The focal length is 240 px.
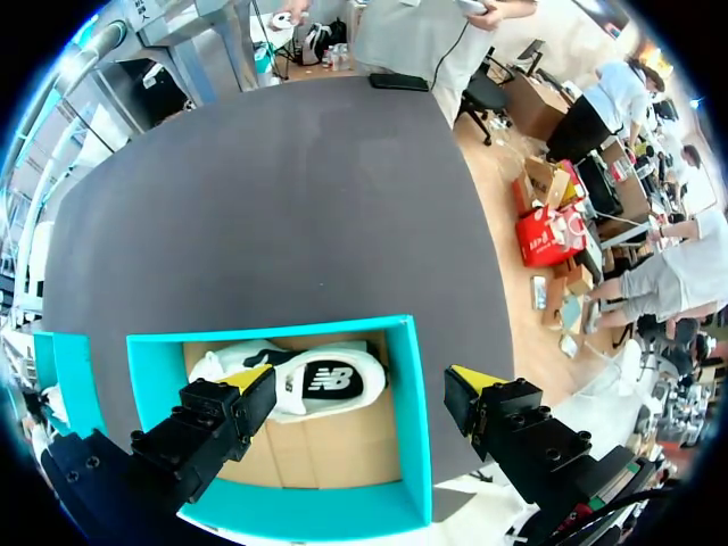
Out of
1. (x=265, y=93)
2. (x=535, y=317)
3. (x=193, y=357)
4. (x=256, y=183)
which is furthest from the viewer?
(x=535, y=317)

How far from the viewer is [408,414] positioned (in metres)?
0.254

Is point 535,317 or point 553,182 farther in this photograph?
point 535,317

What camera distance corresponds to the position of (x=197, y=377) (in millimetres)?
263

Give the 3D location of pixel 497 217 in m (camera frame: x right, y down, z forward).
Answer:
(0.853, -0.383, 1.312)

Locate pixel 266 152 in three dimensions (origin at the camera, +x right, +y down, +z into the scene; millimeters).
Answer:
(-198, -260, 423)

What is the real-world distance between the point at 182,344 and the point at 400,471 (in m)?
0.442

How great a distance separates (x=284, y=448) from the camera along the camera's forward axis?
308mm

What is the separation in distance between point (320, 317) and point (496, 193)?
4.950 feet

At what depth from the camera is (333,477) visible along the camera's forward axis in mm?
301

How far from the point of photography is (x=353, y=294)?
1.232 feet

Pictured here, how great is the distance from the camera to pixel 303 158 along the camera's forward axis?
424 millimetres

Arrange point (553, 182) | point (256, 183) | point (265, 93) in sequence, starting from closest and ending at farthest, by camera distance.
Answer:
point (256, 183), point (265, 93), point (553, 182)

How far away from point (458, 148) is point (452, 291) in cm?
33.5

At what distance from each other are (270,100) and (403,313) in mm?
601

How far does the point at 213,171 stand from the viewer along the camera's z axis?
407mm

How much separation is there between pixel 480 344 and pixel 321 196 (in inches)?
15.11

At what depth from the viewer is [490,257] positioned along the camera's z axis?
40.9cm

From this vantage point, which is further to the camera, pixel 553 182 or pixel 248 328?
pixel 553 182

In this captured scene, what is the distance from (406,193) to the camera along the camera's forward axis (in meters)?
0.421

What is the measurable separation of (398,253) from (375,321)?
191 mm

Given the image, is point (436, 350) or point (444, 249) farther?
point (444, 249)

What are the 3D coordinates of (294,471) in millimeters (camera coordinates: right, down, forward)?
(-115, 326, 298)
